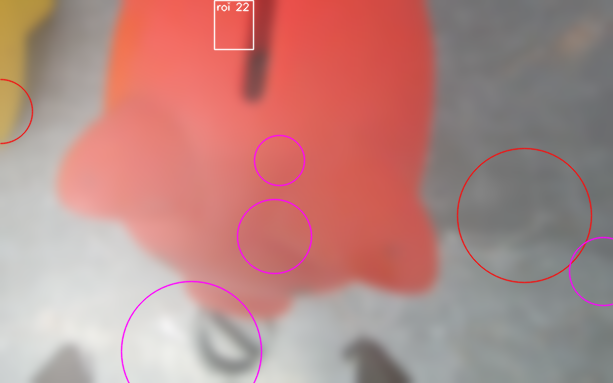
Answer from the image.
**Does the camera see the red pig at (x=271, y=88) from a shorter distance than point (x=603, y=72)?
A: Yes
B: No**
A

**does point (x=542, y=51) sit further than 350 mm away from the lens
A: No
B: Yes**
A

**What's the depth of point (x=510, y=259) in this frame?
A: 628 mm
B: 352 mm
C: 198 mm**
C

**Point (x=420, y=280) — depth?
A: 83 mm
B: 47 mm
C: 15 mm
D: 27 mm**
A

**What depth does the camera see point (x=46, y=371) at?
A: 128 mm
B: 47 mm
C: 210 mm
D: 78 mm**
D

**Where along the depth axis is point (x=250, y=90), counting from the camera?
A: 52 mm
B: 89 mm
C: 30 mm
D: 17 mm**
B

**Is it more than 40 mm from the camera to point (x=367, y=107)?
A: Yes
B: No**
A

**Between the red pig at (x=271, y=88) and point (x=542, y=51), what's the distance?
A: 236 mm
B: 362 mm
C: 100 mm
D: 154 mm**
D

